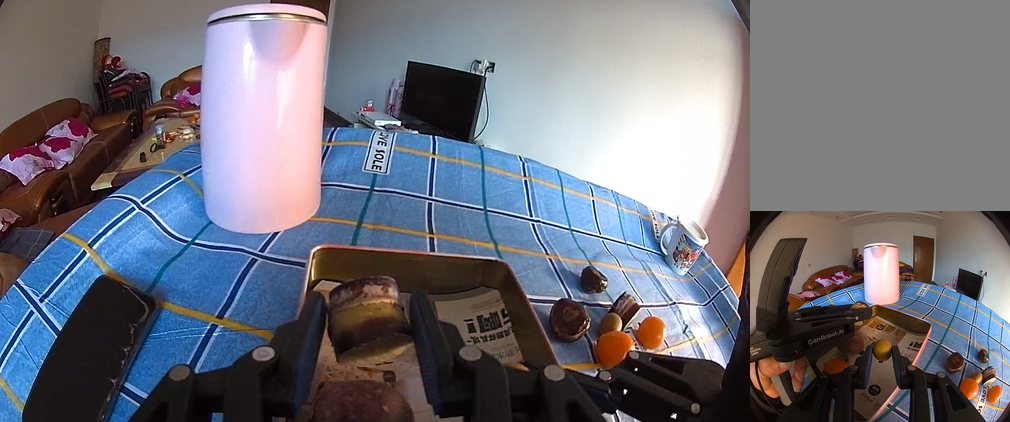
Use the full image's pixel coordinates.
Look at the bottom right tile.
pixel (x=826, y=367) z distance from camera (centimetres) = 12.1
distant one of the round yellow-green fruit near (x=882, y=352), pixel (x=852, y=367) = round yellow-green fruit near (x=882, y=352)
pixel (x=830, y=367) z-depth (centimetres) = 12.0
